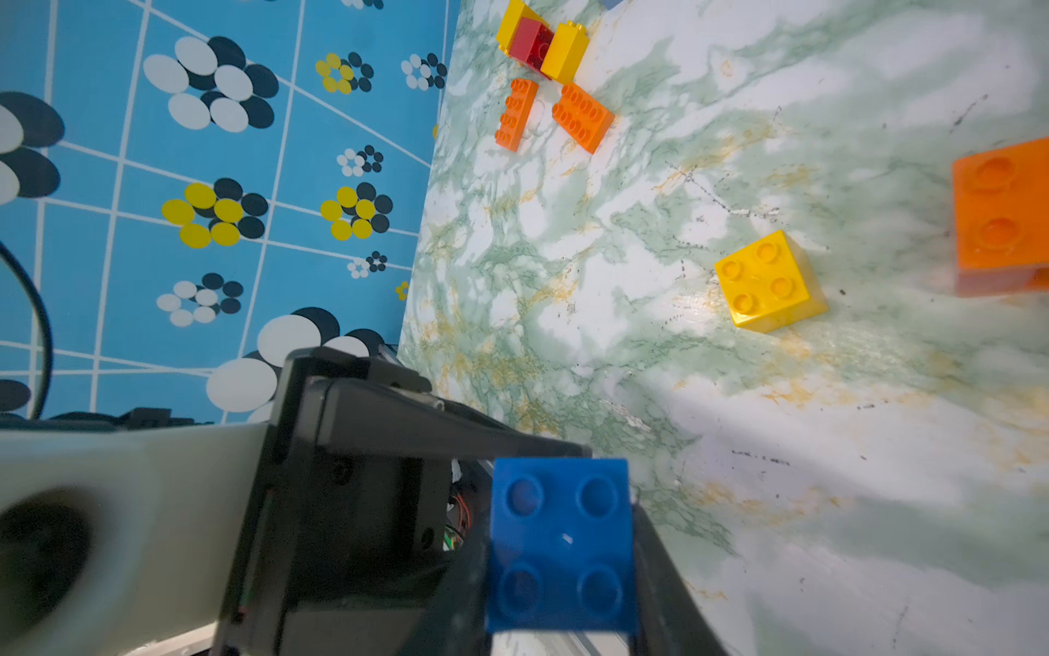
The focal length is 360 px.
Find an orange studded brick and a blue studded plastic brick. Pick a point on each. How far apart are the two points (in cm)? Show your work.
Orange studded brick: at (522, 87), depth ≈ 36.7 cm
Blue studded plastic brick: at (563, 520), depth ≈ 8.2 cm
Gap across the image ≈ 26.2 cm
Depth gap = 36.7 - 8.2 = 28.5 cm
Straight-line distance = √(gap across the image² + depth gap²) = √(26.2² + 28.5²) = 38.7 cm
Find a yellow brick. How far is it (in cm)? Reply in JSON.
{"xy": [770, 285], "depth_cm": 16.4}
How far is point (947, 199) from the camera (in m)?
0.15
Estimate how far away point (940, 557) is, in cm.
14.3
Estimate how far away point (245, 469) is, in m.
0.11
